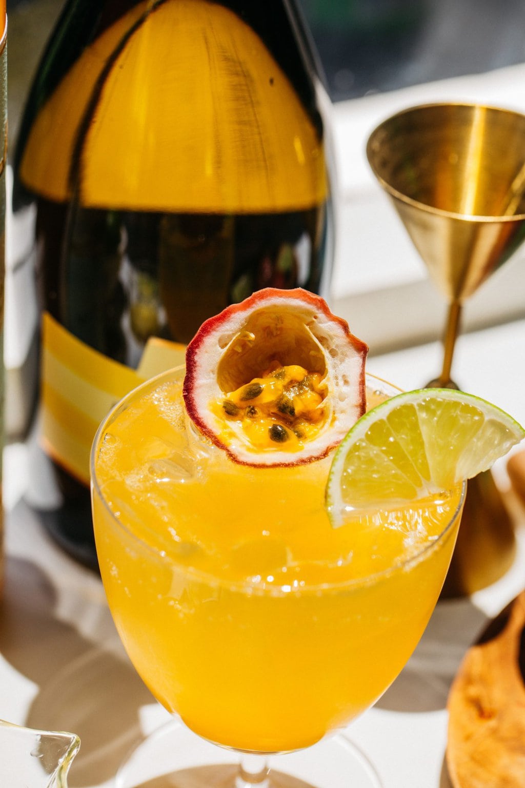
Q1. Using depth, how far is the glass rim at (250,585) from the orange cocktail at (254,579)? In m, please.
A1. 0.007 metres

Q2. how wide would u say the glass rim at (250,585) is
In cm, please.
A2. 8.0 centimetres

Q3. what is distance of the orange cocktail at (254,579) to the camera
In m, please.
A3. 0.356 metres

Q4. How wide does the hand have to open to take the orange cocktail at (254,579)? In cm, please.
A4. 9.0 centimetres

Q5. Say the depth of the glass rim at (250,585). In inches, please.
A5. 13.7 inches

